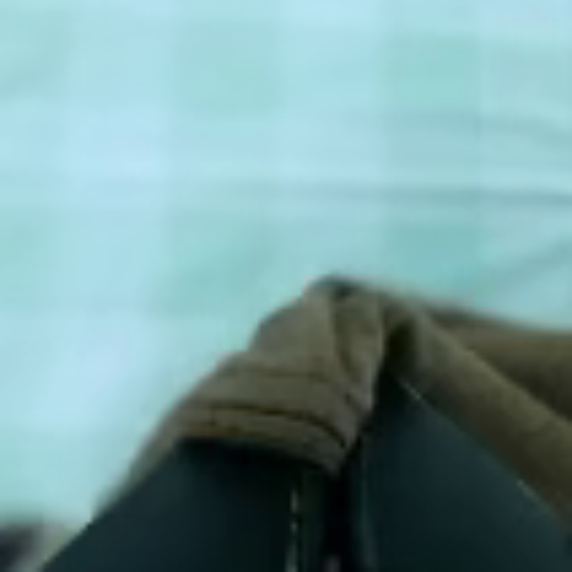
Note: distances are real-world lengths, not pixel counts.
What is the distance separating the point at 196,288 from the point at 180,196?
33 mm

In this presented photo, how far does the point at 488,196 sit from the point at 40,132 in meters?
0.159

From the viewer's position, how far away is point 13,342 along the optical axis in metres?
0.430

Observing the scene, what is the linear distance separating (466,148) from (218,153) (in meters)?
0.089

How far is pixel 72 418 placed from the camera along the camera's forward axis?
16.75 inches

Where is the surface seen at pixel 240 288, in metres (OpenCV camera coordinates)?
(-0.016, 0.001, 0.444)

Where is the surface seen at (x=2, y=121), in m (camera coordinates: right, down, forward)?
(-0.098, -0.057, 0.450)

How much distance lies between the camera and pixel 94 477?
0.422m

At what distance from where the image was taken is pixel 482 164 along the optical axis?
46.2cm

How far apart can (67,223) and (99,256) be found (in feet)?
0.052

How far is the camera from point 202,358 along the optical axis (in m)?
0.436

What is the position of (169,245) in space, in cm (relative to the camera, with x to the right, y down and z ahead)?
(-3.9, -1.4, 44.5)

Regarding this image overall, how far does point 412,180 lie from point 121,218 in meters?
0.103

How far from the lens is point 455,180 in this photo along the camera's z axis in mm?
459

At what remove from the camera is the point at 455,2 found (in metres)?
0.479

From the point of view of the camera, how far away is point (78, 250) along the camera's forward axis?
1.446 feet

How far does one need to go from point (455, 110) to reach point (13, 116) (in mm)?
157

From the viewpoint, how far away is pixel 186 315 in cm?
44.0
